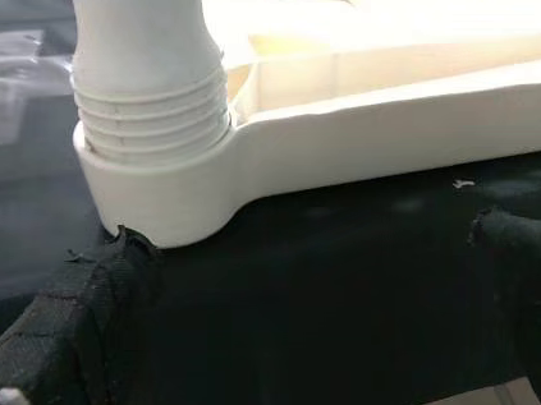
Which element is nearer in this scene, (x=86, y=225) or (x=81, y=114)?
(x=81, y=114)

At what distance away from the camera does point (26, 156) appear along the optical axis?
24.3 centimetres

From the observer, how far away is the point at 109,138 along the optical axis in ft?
0.547

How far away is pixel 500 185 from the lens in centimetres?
21.9

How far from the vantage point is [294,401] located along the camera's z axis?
0.776 ft

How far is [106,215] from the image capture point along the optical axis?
194 mm

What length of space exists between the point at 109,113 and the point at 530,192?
0.564 feet

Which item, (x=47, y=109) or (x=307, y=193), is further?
(x=47, y=109)

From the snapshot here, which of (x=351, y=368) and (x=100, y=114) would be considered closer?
(x=100, y=114)

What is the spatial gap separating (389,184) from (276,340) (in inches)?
3.20

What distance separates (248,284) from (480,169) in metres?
0.116

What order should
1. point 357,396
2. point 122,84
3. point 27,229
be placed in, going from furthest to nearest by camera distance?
point 357,396
point 27,229
point 122,84

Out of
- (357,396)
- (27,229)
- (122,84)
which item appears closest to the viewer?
(122,84)

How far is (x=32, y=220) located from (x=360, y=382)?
0.159 meters

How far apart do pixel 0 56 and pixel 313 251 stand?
254mm

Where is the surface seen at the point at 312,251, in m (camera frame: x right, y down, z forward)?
(0.016, 0.019, 0.203)

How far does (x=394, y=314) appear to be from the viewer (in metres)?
0.224

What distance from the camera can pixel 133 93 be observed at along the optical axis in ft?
0.510

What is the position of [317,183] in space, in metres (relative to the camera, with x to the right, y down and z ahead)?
(0.019, -0.008, 0.214)

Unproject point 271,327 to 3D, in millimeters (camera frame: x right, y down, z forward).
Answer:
(0, 51, 212)

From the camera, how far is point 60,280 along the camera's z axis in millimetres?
81

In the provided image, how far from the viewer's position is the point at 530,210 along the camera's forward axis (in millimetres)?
218

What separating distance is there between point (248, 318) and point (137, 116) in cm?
9.2
